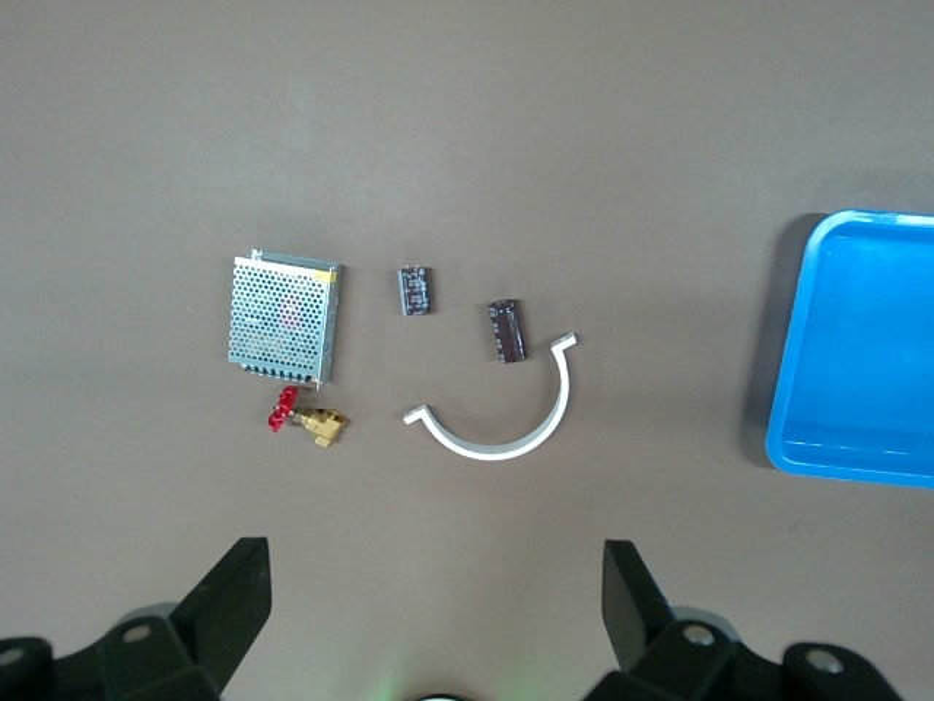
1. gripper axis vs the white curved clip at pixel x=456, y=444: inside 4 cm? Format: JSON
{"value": false}
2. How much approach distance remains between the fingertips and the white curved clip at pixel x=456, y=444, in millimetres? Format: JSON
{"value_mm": 436}
